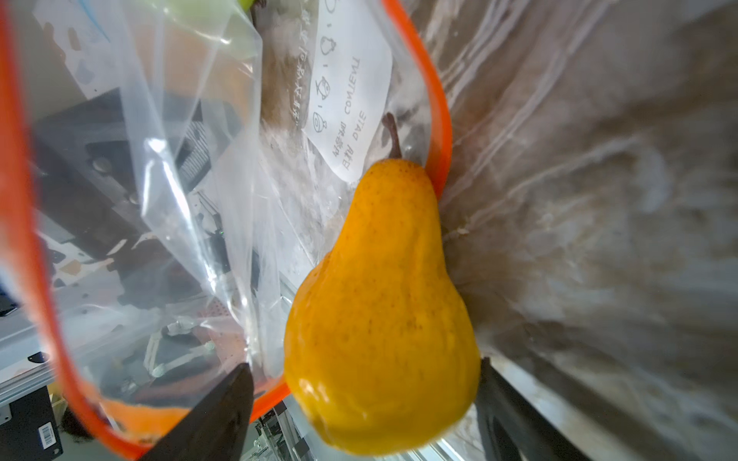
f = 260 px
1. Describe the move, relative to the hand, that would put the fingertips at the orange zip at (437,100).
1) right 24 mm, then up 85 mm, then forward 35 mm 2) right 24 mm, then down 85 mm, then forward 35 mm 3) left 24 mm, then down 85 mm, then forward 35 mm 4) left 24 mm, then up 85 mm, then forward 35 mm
1
